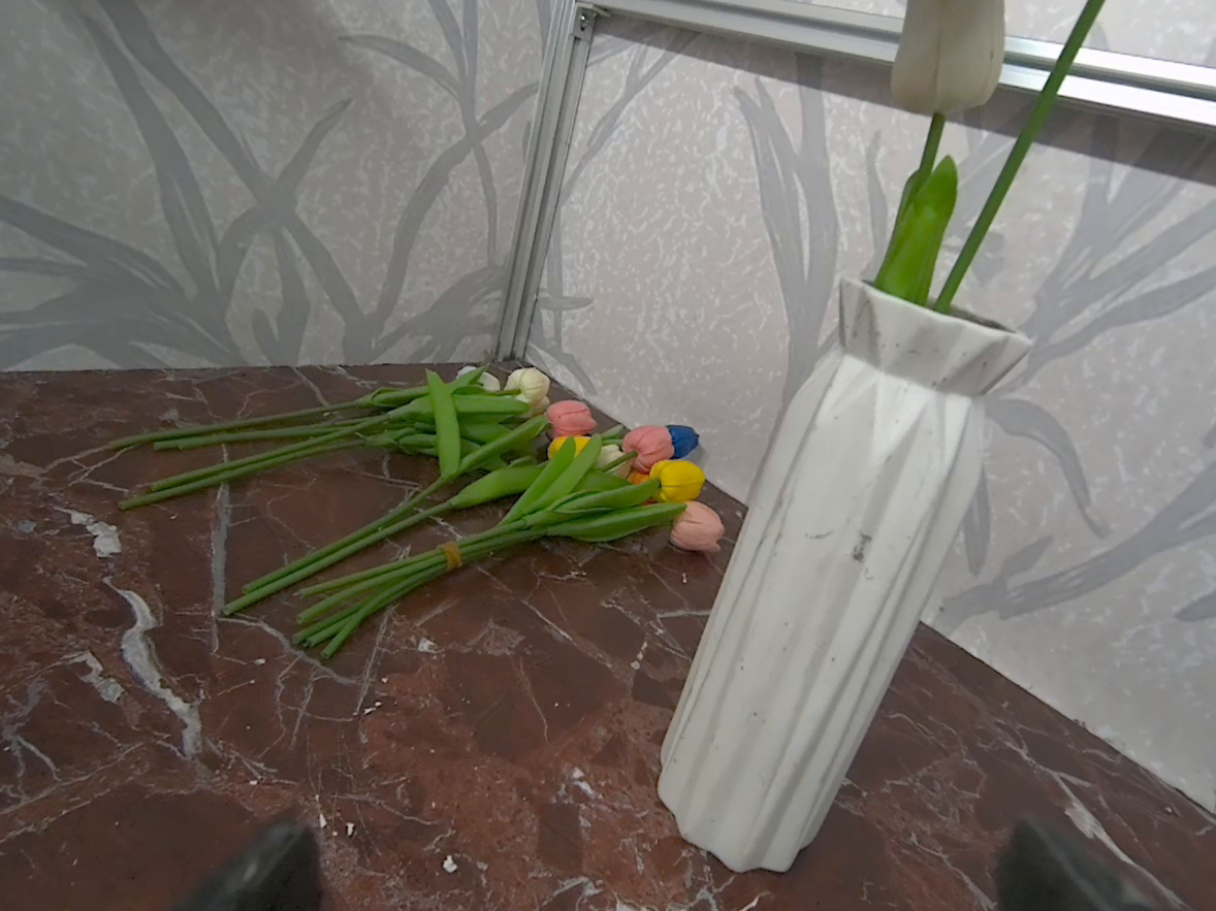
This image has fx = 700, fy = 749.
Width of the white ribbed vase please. About 76 mm.
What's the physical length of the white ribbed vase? About 236 mm.
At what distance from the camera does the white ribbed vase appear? About 248 mm.
